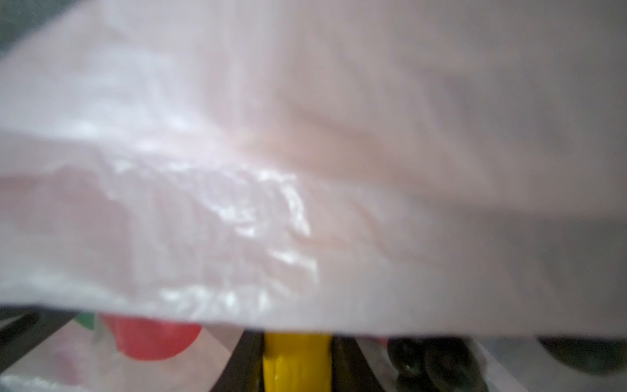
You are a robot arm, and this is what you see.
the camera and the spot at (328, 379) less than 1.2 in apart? No.
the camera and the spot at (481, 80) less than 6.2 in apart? Yes.
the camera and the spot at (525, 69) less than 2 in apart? No.
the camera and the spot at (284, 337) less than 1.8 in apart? No.
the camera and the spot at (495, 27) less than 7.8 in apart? Yes.
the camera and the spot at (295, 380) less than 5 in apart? Yes.
